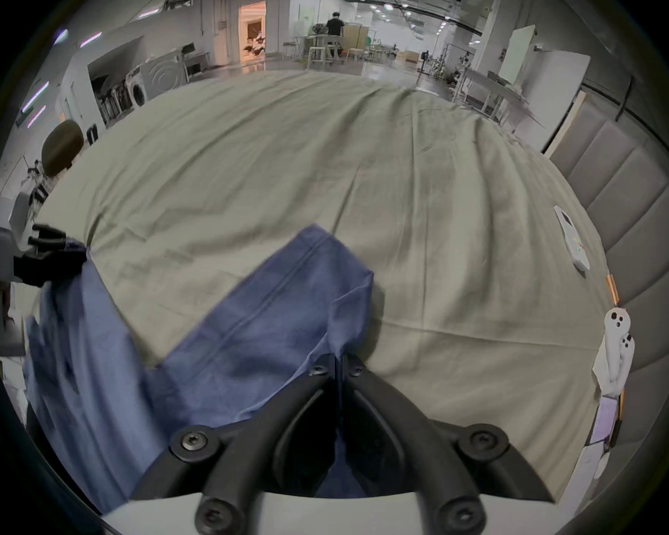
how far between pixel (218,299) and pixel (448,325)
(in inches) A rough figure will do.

6 in

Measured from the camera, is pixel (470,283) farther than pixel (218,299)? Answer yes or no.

Yes

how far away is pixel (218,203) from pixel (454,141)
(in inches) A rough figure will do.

14 in

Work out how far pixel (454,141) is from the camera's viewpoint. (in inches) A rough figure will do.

10 in

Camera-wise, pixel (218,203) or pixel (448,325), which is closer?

Pixel (448,325)

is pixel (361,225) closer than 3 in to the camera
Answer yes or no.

No

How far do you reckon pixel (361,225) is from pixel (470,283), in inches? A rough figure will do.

4 in

